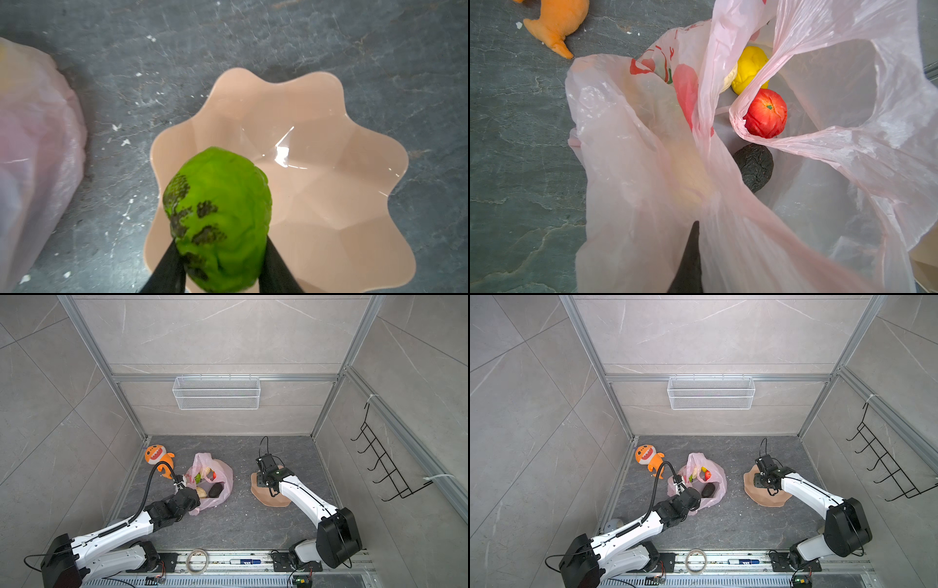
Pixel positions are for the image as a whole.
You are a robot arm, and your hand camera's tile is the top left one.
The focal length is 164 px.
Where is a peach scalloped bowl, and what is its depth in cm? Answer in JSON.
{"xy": [328, 142], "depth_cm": 18.8}
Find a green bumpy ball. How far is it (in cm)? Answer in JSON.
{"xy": [218, 211], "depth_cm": 6.7}
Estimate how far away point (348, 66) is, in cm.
23.5
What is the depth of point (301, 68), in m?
0.233
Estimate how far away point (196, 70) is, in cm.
23.2
